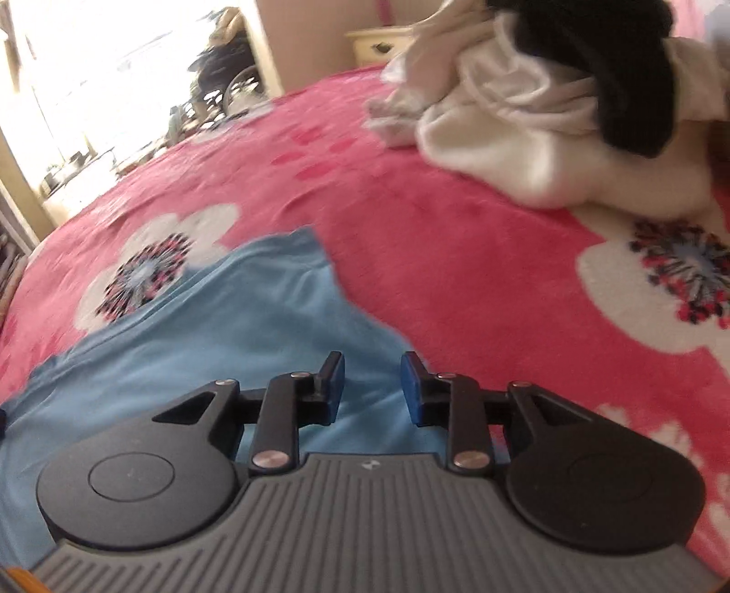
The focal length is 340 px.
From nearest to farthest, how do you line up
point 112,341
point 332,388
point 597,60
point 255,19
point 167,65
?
1. point 332,388
2. point 597,60
3. point 112,341
4. point 255,19
5. point 167,65

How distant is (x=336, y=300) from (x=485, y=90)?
216mm

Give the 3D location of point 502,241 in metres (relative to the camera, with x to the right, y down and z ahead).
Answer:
(0.100, -0.038, 0.247)

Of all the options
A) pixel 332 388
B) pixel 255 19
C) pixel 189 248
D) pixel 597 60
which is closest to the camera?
pixel 332 388

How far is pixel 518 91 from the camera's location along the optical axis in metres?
0.22

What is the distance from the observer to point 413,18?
1278 millimetres

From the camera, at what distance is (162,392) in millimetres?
194

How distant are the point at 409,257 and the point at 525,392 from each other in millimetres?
181

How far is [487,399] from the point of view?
0.09 metres

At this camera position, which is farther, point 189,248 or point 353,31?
point 353,31

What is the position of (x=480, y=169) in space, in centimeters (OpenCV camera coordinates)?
(9.5, -10.7, 27.6)

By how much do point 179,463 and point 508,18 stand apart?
321 mm

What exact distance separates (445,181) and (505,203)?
7.2 cm

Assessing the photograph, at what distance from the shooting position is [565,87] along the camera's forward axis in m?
0.18

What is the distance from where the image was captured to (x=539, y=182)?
226mm

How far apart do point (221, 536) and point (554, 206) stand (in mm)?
279

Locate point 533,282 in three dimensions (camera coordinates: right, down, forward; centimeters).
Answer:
(10.9, -0.5, 21.3)

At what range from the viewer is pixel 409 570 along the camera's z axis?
3.3 cm

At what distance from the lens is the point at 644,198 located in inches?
7.33

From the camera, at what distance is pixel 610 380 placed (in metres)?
0.15

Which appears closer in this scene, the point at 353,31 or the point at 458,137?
the point at 458,137

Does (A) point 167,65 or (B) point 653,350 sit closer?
(B) point 653,350

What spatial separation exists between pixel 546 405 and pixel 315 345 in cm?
14.7
